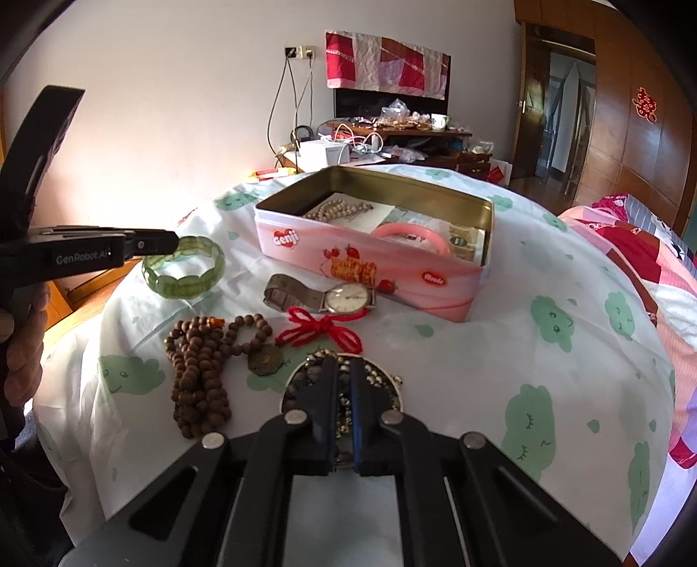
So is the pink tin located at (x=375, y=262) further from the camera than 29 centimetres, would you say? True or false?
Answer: false
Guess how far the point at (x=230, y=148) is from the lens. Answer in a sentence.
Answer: It's 119 centimetres away.
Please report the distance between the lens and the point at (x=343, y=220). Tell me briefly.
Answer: Somewhere near 29 centimetres.
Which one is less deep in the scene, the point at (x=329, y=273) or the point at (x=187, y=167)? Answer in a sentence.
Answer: The point at (x=329, y=273) is in front.
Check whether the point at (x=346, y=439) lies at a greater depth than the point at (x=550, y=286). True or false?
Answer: false
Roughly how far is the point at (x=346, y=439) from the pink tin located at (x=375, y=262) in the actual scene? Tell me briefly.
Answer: About 12 centimetres, straight-line.
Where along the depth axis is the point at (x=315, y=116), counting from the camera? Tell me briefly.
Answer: Approximately 128 centimetres.
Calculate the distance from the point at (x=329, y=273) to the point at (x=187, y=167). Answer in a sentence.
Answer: It comes to 140 centimetres.
